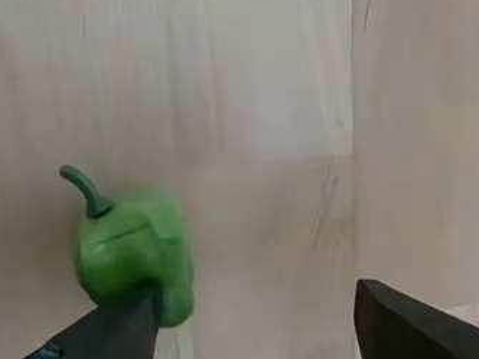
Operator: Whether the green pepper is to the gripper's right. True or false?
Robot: False.
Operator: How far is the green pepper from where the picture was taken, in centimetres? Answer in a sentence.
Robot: Measured from the camera, the green pepper is 10.1 centimeters away.
